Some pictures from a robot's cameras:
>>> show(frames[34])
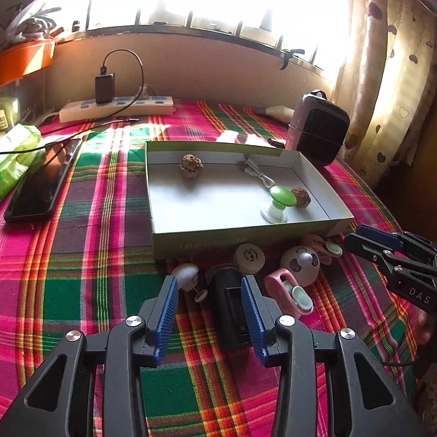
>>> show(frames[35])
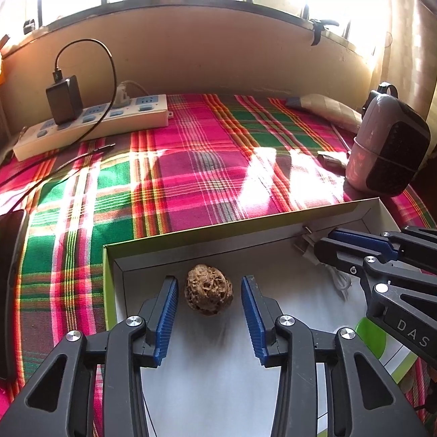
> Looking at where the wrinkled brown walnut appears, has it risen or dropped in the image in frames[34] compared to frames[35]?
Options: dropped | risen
risen
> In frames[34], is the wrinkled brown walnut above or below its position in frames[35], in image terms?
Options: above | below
above
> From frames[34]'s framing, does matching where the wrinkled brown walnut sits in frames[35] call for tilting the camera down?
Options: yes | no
no
